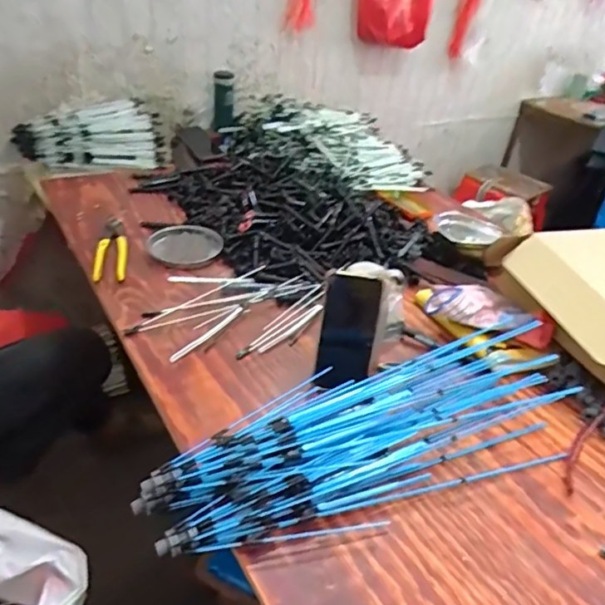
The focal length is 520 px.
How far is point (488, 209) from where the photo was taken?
1.476m

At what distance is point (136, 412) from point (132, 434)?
0.261 feet

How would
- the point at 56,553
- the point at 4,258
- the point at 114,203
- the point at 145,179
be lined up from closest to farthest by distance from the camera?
1. the point at 56,553
2. the point at 114,203
3. the point at 145,179
4. the point at 4,258

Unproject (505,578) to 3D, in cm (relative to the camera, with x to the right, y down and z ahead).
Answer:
(20.1, 27.3, 51.2)

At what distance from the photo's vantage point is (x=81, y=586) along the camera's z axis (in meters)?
0.720

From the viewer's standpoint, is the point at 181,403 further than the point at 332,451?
Yes

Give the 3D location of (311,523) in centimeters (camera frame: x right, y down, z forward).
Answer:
(0.9, 22.6, 52.9)

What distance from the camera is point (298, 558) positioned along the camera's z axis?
50.6 cm

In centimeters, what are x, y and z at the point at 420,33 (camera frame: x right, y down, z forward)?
(38.4, -87.8, 169.0)

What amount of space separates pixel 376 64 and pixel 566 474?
1513 mm

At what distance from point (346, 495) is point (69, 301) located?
126.6cm

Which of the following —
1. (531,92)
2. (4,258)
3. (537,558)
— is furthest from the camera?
(531,92)

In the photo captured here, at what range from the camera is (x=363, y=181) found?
1.231 m

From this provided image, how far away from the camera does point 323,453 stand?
55.5 cm

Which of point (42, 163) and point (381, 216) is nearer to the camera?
point (381, 216)

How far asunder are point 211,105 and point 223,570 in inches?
47.22

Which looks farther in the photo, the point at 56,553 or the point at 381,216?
the point at 381,216

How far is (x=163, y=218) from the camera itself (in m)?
1.052

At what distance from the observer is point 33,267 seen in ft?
4.623

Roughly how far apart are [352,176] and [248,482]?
0.882 m

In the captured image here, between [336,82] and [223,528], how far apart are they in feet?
5.013

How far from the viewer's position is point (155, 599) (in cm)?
106.7

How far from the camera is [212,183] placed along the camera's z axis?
1148 mm
